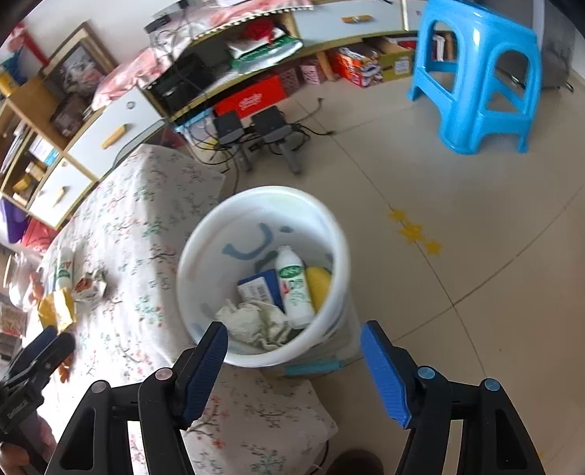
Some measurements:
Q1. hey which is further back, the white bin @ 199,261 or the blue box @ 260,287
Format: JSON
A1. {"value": "blue box"}

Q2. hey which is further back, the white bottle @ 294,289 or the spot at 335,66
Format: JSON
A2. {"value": "spot at 335,66"}

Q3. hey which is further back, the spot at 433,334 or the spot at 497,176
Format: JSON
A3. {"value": "spot at 497,176"}

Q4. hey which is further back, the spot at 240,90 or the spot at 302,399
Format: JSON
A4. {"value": "spot at 240,90"}

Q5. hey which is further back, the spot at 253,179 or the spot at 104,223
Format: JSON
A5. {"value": "spot at 253,179"}

